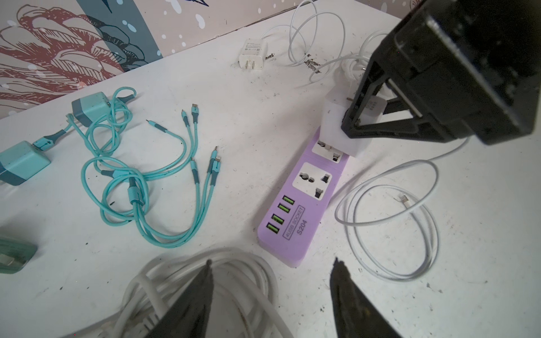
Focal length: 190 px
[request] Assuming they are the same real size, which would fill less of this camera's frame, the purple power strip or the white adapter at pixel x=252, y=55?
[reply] The white adapter.
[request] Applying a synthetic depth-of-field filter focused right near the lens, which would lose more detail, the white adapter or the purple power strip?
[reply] The white adapter.
